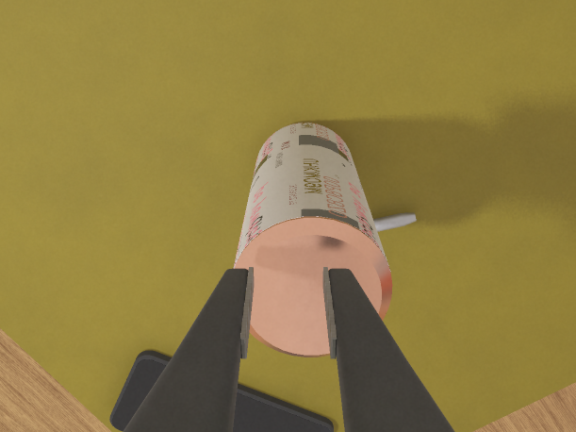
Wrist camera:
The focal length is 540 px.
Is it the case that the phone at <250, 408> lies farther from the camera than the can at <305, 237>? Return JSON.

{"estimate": true}

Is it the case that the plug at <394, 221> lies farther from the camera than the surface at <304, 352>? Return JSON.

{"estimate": true}

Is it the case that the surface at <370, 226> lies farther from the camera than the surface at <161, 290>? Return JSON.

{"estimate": false}

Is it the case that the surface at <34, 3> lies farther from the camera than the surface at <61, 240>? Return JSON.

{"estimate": false}

